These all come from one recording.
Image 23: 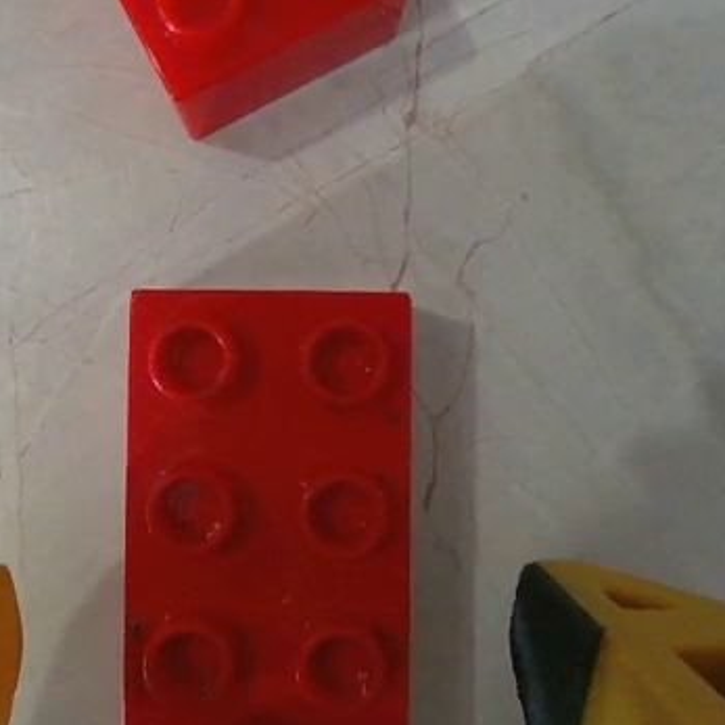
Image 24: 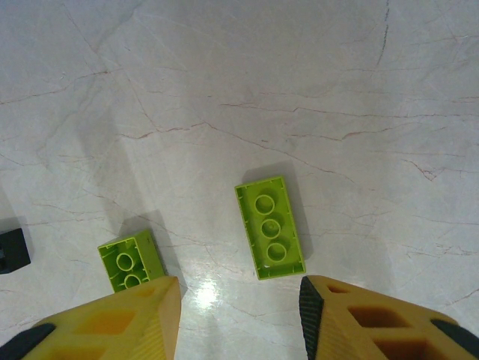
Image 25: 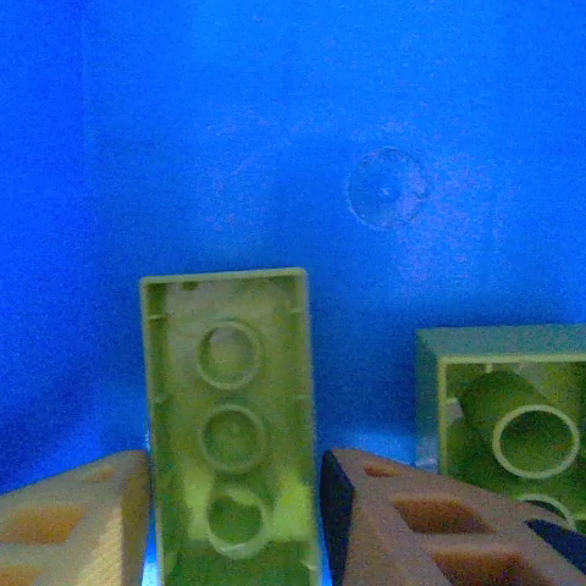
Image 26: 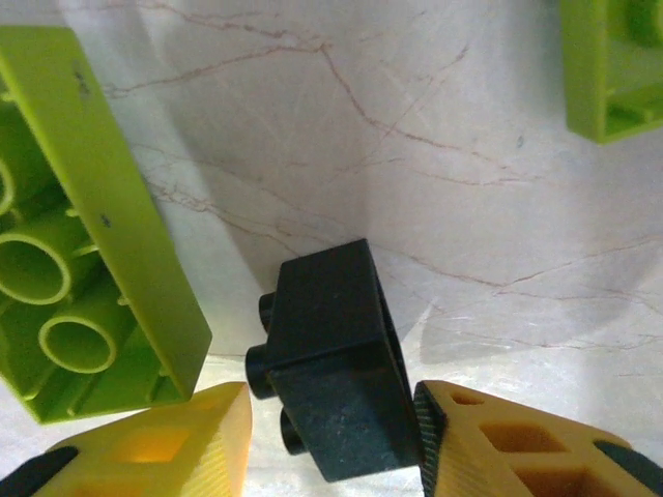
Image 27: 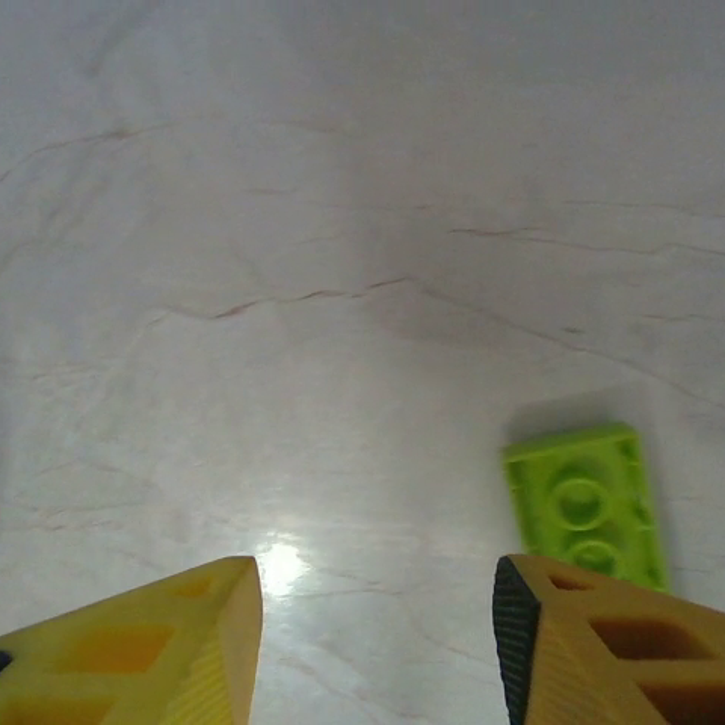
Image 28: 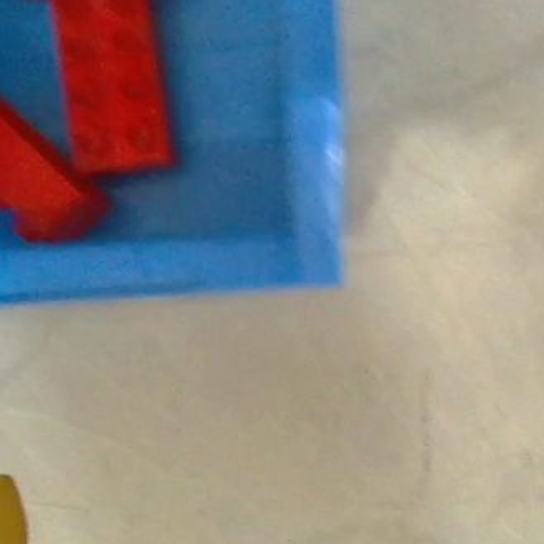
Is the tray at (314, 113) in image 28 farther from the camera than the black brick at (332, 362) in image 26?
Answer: Yes
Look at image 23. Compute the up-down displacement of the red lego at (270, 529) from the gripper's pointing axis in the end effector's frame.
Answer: Up 0.4 inches
